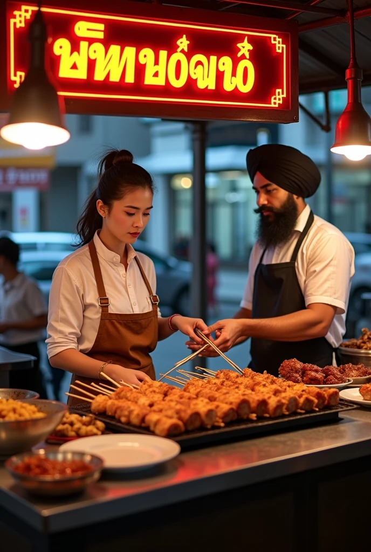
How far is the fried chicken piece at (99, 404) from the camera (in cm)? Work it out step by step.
Endpoints: (90, 404), (107, 404)
Actual size: about 6.7 cm
Size in pixels = 107 - 90 = 17 px
Focal length: about 690 px
Distance from the camera = focal length * actual size / size in pixels = 690 * 6.7 / 17 = 271.9 cm
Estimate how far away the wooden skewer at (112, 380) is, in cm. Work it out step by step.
Endpoints: (100, 372), (120, 387)
Actual size: about 10.5 cm
Size in pixels = sqrt((120 - 100)^2 + (387 - 372)^2) = 25 px
Distance from the camera = focal length * actual size / size in pixels = 690 * 10.5 / 25 = 289.8 cm
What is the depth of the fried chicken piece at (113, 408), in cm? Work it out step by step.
Endpoints: (115, 399), (115, 417)
Actual size: about 6.8 cm
Size in pixels = 417 - 399 = 18 px
Distance from the camera = focal length * actual size / size in pixels = 690 * 6.8 / 18 = 260.7 cm
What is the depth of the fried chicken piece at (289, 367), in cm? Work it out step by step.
Endpoints: (278, 368), (302, 368)
Actual size: about 11.7 cm
Size in pixels = 302 - 278 = 24 px
Distance from the camera = focal length * actual size / size in pixels = 690 * 11.7 / 24 = 336.4 cm
